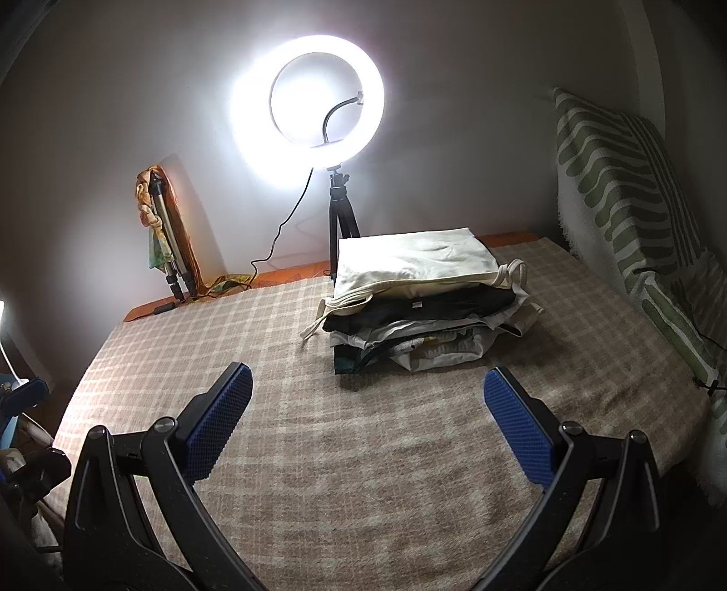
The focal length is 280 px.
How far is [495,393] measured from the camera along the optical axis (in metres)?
0.096

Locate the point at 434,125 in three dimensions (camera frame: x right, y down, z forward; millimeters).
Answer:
(147, -346, 510)

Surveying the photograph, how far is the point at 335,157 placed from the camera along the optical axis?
1.556ft

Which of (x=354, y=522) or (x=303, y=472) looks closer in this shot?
(x=354, y=522)

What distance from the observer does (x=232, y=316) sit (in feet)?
1.631

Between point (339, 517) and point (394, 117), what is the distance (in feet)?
2.098

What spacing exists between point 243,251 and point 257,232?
0.197 feet

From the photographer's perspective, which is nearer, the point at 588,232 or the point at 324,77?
the point at 324,77

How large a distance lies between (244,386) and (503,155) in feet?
2.312

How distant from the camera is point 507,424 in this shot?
0.083m

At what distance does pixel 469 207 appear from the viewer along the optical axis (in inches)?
24.39

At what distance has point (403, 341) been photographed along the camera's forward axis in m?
0.343

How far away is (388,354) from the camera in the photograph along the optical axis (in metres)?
0.346

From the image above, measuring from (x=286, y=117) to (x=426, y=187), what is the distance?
1.094 ft

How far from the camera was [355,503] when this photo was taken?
0.689 ft

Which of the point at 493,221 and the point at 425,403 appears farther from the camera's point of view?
the point at 493,221

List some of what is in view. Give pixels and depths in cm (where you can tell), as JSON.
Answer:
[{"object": "cream tote bag", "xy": [414, 259], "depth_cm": 37.1}, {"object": "checked blanket", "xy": [341, 455], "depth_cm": 25.9}, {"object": "green-striped cushion", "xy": [636, 205]}, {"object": "small tripod", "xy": [340, 216], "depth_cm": 53.4}]

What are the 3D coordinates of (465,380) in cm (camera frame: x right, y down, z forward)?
(12.5, 11.4, 31.8)
